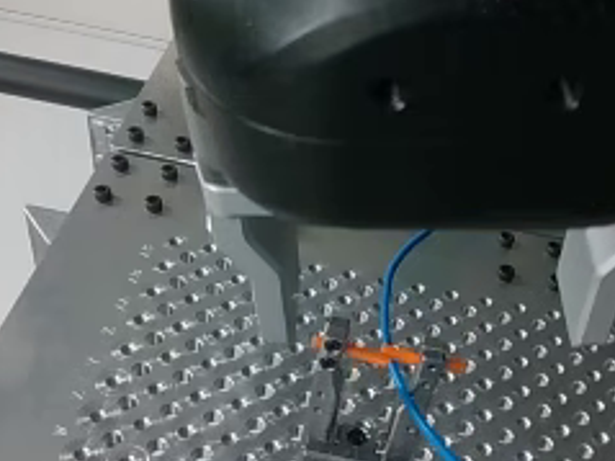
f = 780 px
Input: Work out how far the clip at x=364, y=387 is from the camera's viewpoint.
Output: 0.387 meters
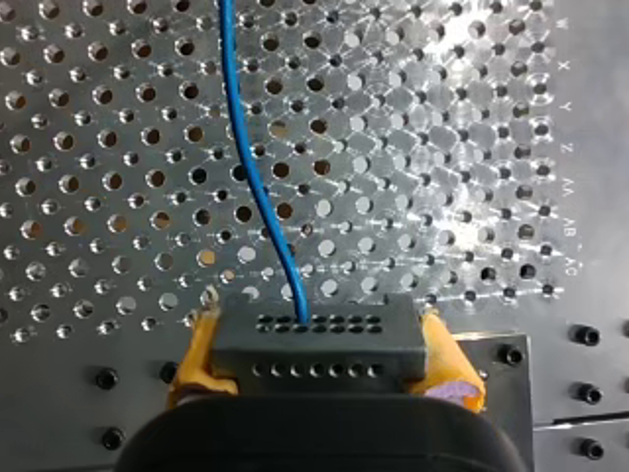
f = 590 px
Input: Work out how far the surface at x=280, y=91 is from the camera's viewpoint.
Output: 0.290 meters
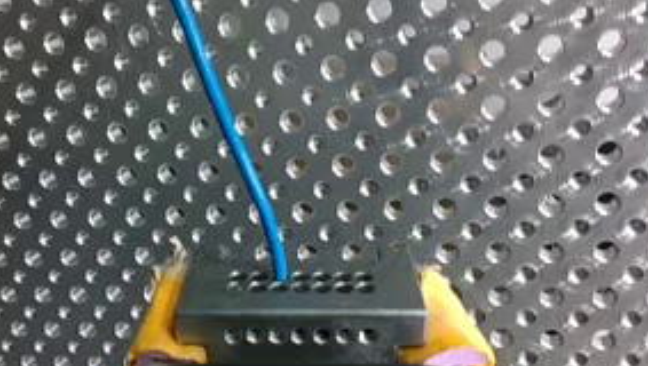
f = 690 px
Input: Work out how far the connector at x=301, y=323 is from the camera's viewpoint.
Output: 0.112 meters
